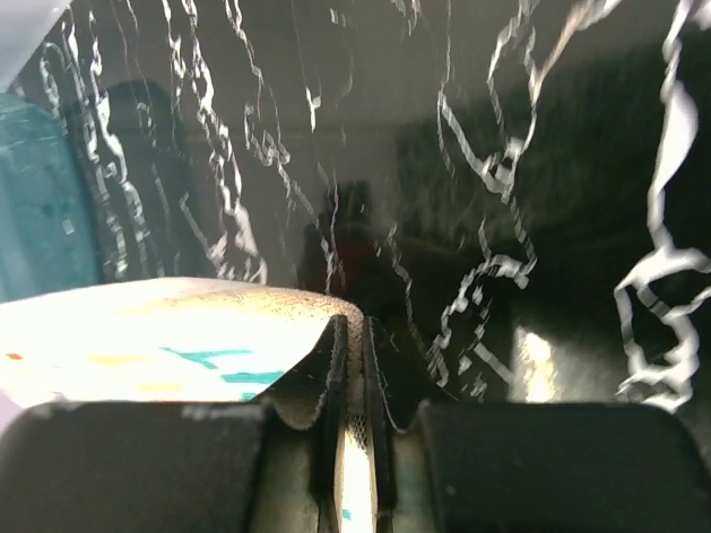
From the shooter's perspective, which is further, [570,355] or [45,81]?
[45,81]

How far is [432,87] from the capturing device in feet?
0.496

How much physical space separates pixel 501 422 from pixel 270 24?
20.7 cm

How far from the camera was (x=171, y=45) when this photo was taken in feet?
0.824

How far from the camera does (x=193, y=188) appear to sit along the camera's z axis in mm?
270

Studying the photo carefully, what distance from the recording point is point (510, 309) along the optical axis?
151 millimetres

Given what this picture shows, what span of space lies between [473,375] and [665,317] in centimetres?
6.8

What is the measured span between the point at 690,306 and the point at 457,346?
76 mm

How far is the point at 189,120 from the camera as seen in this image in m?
0.256

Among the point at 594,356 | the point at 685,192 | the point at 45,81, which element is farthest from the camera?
the point at 45,81

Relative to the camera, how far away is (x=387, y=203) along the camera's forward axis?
17.5 cm

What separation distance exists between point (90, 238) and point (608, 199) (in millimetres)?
426

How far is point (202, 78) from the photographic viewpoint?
238mm

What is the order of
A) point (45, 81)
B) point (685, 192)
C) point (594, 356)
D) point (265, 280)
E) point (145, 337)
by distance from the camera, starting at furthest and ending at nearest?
point (45, 81) > point (265, 280) > point (145, 337) > point (594, 356) > point (685, 192)

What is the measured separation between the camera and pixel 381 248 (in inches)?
7.19

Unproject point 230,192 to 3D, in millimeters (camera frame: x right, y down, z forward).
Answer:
(-69, -41, 245)

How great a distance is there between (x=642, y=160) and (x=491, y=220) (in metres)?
0.046

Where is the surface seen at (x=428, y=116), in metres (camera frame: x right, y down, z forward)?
(0.026, -0.052, 0.155)

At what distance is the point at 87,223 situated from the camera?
1.335 ft

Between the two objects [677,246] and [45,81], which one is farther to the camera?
[45,81]

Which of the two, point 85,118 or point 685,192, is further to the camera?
point 85,118

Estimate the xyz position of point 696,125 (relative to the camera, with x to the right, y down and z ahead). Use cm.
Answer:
(8.4, -3.5, 10.7)

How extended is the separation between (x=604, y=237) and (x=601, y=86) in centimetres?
4.2
